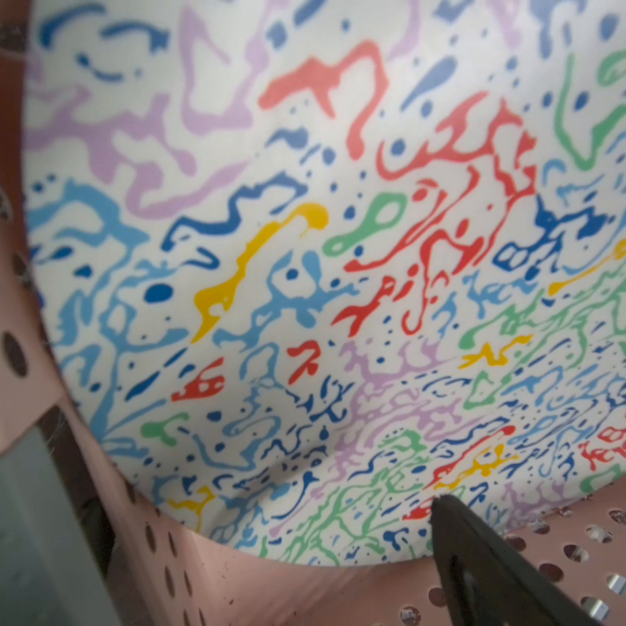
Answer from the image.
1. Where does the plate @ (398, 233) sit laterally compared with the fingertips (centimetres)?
3.0 centimetres right.
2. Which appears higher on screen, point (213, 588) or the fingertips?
The fingertips.
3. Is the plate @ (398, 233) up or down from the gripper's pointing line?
Up.
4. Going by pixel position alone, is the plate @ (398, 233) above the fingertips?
Yes.
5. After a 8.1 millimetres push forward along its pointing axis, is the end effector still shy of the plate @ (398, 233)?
Yes.
